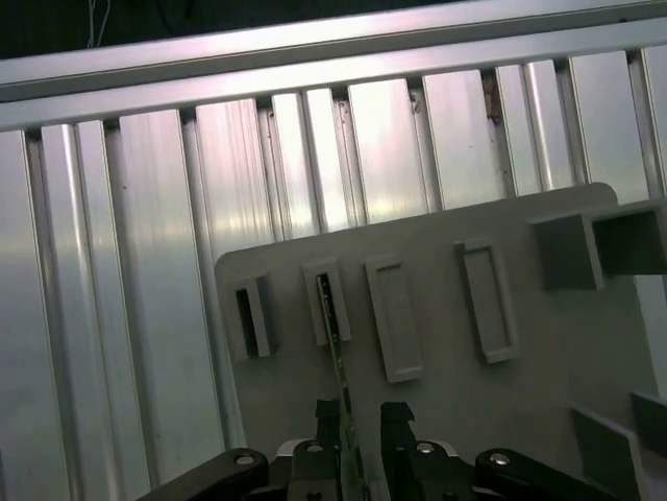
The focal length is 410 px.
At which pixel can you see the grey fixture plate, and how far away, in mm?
(459, 407), 201 mm

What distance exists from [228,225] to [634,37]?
0.237 m

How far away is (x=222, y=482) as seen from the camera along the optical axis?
94 mm

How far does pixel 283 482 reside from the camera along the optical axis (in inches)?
4.02

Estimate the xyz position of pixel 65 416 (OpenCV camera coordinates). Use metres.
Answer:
(-0.135, 0.081, 0.206)

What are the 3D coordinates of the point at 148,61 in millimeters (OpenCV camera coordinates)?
(-95, -101, 212)

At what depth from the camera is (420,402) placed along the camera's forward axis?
0.201 meters

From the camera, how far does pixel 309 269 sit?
0.627 ft

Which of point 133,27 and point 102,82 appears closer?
point 102,82

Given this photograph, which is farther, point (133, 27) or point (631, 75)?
point (133, 27)

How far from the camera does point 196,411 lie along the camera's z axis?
20.8 centimetres

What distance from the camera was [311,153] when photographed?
21.6 centimetres

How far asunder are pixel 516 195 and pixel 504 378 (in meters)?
0.093

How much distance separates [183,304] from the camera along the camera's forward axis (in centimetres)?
21.0

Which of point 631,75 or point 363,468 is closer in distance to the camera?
point 363,468

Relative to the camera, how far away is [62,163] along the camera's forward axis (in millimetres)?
211

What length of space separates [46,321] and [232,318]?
10.4cm

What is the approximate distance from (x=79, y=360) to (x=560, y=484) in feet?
0.699
